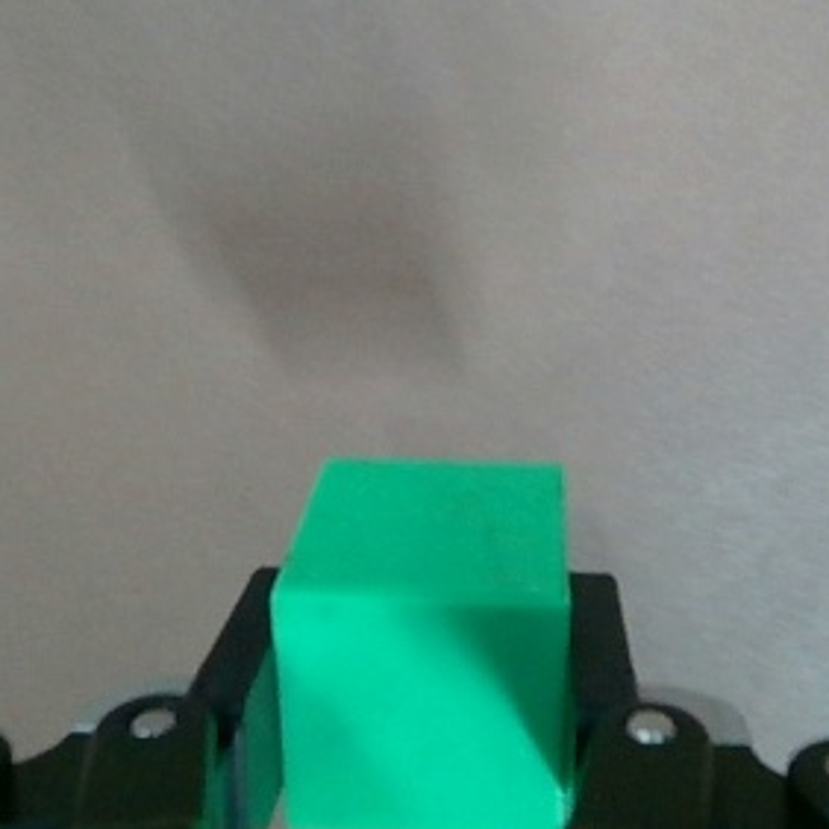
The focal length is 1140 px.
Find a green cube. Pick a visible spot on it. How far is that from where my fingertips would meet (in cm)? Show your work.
Where the fingertips would meet: pixel (431, 687), depth ≈ 16.4 cm
Green cube: pixel (424, 651), depth ≈ 12.9 cm
Ahead = object depth − fingertip depth = 12.9 − 16.4 = -3.5 cm
Right of the fingertips ≈ 0.1 cm
Down from the fingertips ≈ -1.7 cm
Straight-line distance = √(ahead² + right² + down²) = √((-3.5)² + 0.1² + (-1.7)²) = 3.9 cm
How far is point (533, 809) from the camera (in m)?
0.132
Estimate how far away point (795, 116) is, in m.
0.211
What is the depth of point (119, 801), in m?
0.101
